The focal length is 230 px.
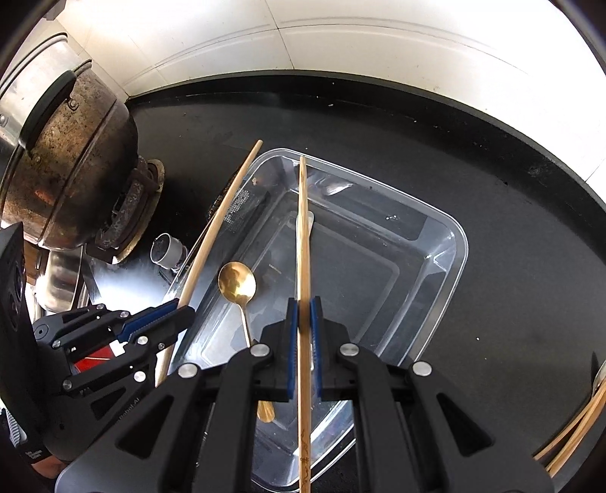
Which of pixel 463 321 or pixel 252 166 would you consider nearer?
pixel 463 321

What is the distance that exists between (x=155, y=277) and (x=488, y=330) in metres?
0.35

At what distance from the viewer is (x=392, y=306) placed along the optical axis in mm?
167

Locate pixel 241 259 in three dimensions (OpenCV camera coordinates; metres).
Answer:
(-0.059, 0.006, 0.217)

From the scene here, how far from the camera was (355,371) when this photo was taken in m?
0.07

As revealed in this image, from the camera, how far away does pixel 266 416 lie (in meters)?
0.16

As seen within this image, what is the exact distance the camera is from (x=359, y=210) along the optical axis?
19.1 centimetres

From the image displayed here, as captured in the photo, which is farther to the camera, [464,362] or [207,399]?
[464,362]

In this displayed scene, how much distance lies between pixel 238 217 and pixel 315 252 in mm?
85

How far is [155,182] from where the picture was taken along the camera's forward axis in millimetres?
288

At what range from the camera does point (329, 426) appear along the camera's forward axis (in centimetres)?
14.7

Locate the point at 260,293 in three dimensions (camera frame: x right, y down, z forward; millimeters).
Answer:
(-37, 36, 200)

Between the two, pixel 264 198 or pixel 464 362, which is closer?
pixel 464 362

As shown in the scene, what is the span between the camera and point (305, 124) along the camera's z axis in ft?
0.84

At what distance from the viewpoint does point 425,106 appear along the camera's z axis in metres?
0.19

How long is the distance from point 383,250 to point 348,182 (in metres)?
0.06

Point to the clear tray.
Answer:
[452,265]

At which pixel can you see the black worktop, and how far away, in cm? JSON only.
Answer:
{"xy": [492, 212], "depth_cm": 16.2}

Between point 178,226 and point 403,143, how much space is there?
277 mm
